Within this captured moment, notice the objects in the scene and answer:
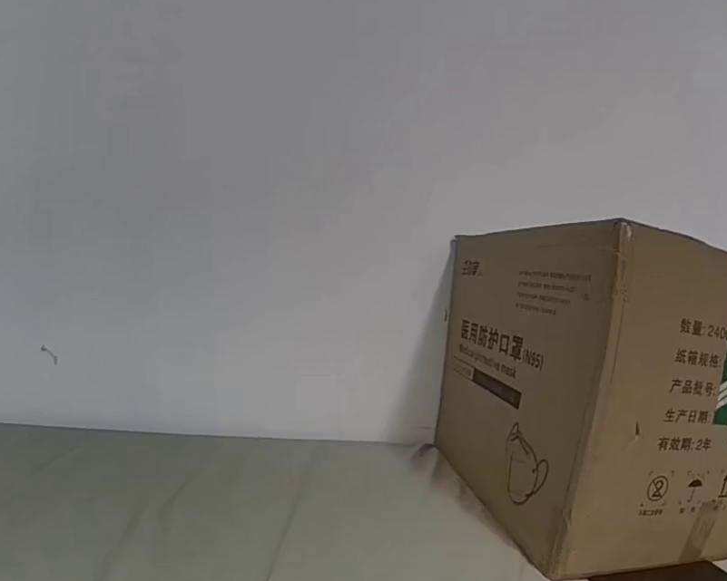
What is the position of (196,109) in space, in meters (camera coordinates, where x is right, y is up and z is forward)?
(-0.360, 0.415, 1.079)

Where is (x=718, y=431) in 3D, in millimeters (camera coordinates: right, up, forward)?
(539, -186, 641)

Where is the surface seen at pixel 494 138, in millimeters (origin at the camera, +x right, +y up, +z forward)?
(313, 373, 1203)

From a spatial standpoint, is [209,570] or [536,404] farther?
[536,404]

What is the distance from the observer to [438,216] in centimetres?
119.0

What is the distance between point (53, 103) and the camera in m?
1.015

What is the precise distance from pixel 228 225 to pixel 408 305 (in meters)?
0.445

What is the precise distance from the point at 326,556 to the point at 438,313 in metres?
0.686

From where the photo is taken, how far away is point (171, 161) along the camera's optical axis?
1075mm

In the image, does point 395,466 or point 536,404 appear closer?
point 536,404

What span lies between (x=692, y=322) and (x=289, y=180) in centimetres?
83.6

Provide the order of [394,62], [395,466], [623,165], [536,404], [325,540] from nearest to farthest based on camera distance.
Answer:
[325,540] < [536,404] < [395,466] < [394,62] < [623,165]

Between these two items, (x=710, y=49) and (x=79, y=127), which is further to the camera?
(x=710, y=49)

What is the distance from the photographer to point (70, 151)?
1.029 m

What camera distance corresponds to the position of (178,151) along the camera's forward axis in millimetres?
1077

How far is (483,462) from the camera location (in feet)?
3.003

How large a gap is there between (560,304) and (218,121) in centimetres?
80.7

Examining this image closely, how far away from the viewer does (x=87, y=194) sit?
1.043 meters

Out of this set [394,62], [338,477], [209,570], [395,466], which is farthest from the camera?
[394,62]

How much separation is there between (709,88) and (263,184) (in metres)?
1.359

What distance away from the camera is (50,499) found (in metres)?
0.671

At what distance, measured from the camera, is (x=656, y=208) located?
1298mm

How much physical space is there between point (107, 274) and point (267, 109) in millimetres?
508
